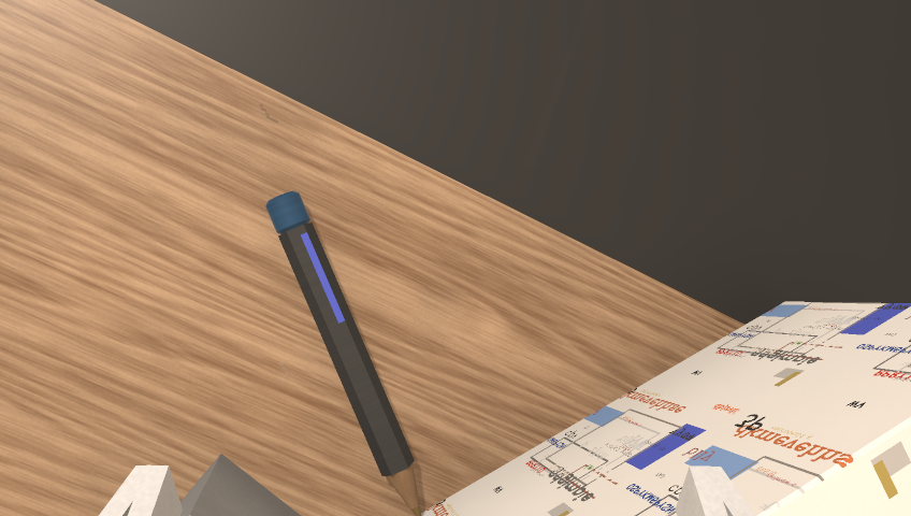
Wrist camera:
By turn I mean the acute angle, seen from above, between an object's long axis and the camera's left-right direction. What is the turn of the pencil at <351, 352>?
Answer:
67°
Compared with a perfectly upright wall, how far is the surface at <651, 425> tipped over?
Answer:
0°
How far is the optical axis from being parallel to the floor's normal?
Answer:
11°
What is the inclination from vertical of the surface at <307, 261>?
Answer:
90°
